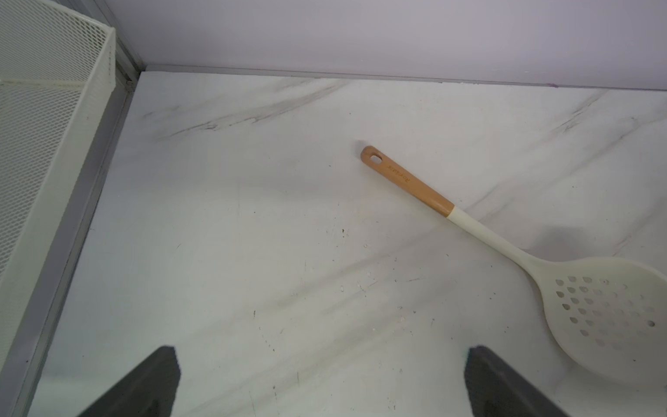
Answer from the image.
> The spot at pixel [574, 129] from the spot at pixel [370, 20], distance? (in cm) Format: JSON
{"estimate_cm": 31.6}
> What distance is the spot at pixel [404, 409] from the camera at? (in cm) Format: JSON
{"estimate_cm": 29.1}
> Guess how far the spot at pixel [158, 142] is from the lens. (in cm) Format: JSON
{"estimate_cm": 37.8}
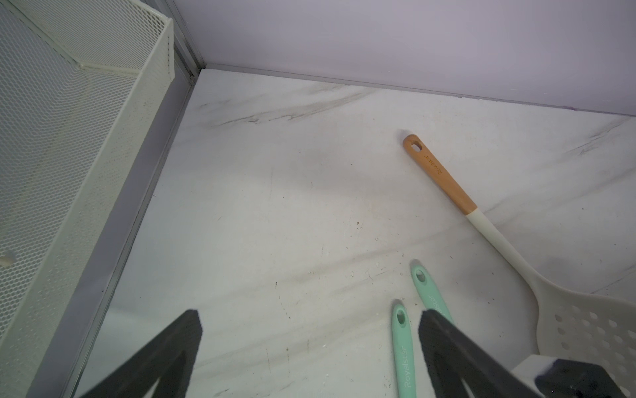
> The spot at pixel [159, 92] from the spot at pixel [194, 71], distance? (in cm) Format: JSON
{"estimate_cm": 26.8}
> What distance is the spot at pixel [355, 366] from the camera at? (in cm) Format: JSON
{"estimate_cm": 25.1}
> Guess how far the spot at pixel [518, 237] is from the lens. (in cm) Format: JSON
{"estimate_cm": 29.0}
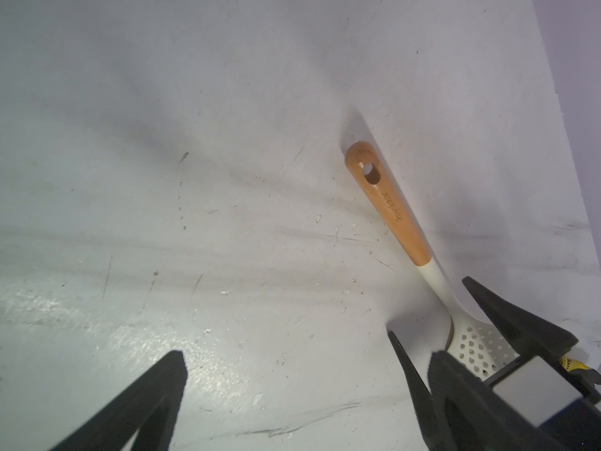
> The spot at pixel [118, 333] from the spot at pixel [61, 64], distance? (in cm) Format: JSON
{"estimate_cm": 13.5}
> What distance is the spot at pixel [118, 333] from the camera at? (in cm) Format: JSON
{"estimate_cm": 15.7}
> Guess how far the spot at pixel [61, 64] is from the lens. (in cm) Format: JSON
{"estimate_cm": 12.2}
